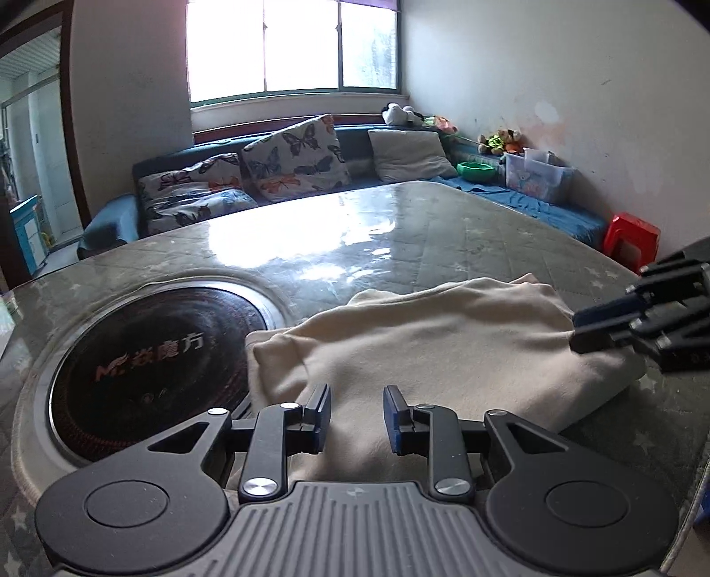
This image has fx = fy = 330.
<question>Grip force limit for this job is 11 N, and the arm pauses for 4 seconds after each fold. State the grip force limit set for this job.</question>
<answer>The grip force limit is 11 N.</answer>
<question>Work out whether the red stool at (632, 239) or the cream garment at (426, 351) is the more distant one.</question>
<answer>Farther: the red stool</answer>
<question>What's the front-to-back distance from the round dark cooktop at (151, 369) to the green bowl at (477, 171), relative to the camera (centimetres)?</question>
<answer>by 172 cm</answer>
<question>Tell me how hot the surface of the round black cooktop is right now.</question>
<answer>I can't tell how hot the cooktop is from a photo.</answer>
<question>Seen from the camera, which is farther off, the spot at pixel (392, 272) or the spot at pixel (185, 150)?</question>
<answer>The spot at pixel (185, 150).</answer>
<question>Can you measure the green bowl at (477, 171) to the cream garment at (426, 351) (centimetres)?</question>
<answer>My estimate is 213 cm.</answer>
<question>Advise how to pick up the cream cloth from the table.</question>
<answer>Pinch a raised fold or an edge of the cloth between the fingers and lift it slowly so it doesn't drag or snag.</answer>
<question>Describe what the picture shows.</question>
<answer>A black gripper faces a cream cloth lying on a shiny grey table with a round black cooktop set into it, while a blue sofa with cushions sits under a bright window behind and part of another black gripper reaches in from the right.</answer>
